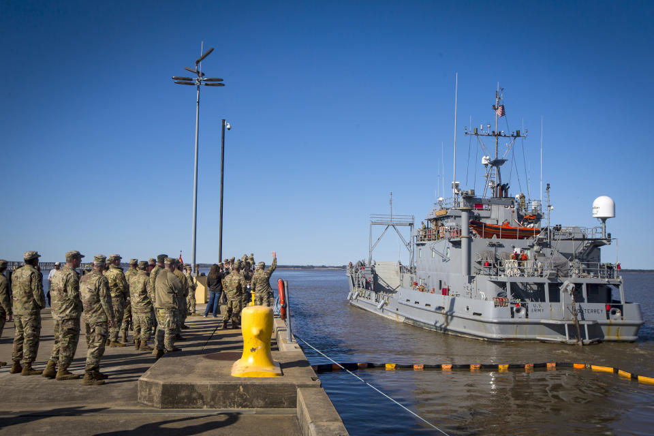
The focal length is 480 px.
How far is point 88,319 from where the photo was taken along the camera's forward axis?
648cm

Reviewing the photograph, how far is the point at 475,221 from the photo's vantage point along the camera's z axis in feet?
72.2

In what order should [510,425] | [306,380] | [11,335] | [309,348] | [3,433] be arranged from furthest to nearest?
[309,348], [11,335], [510,425], [306,380], [3,433]

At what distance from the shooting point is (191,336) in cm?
1023

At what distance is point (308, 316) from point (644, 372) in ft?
65.2

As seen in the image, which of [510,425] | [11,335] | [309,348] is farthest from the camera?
[309,348]

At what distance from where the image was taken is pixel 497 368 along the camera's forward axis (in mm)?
13461

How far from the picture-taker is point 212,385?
5.43m

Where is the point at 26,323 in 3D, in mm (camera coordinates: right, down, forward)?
(-4259, 1503, 6863)

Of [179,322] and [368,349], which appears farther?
[368,349]

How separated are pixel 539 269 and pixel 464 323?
360 centimetres

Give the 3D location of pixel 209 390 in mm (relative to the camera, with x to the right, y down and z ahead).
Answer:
(-1319, 1931, 5430)

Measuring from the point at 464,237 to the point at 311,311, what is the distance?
56.0 ft

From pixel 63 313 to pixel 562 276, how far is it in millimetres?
17484

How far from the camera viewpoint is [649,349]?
1791cm

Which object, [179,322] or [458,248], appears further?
[458,248]

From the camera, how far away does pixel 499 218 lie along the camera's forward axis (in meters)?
24.0

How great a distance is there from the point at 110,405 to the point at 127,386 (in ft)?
2.77

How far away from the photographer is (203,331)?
11.1m

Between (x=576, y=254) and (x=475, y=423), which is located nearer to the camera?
(x=475, y=423)

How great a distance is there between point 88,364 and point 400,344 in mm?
14207

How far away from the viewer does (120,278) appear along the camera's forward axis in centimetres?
927

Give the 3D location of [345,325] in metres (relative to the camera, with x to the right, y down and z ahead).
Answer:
(0.95, 5.68, 25.45)
